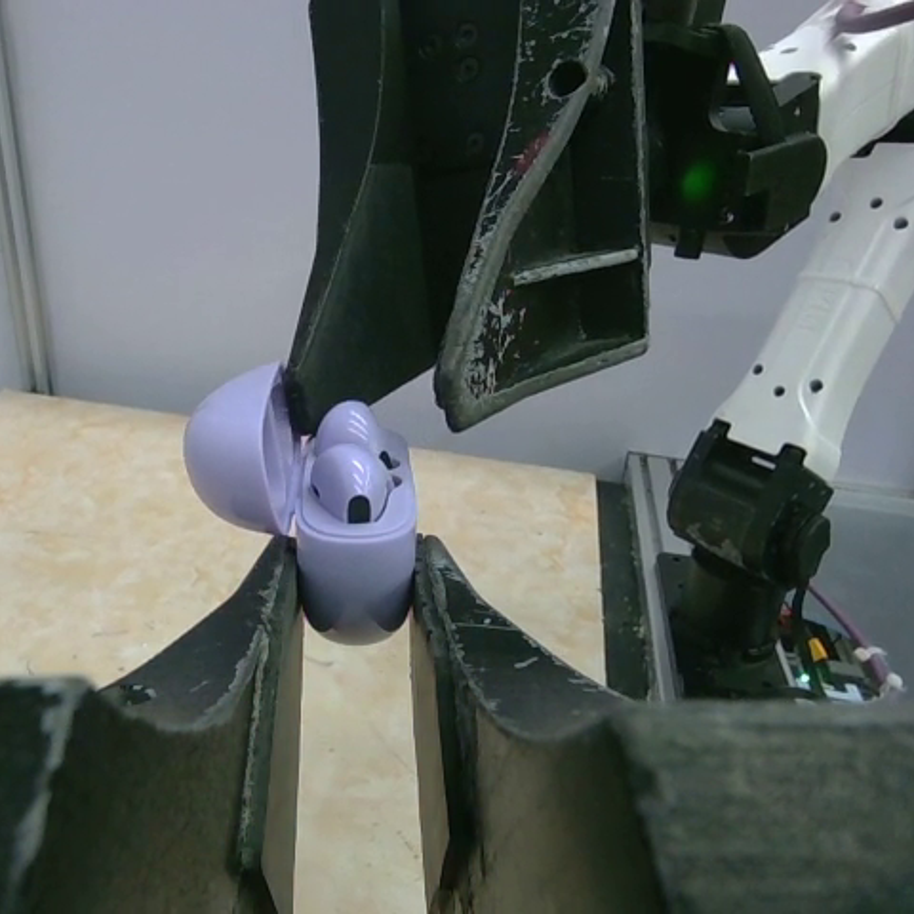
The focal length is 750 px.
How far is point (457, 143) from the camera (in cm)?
19.0
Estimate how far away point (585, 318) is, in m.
0.184
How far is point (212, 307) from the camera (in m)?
0.858
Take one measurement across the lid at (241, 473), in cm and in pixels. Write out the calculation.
Actual span ≈ 2.6 cm
Opposite edges: (241, 376), (241, 526)
Span in pixels = 526 - 376 = 150 px
